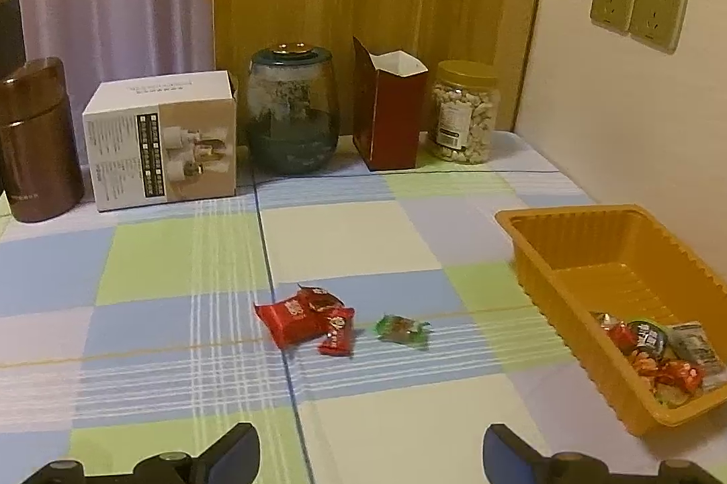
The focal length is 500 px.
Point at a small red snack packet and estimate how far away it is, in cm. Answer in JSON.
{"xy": [682, 374], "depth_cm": 37.9}
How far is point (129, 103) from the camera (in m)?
0.500
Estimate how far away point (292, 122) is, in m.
0.595
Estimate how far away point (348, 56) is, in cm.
67.4
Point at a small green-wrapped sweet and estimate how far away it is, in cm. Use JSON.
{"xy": [395, 329], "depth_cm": 42.2}
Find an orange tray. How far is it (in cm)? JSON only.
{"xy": [578, 260], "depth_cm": 52.4}
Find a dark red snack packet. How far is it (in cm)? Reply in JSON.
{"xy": [339, 338], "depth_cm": 40.7}
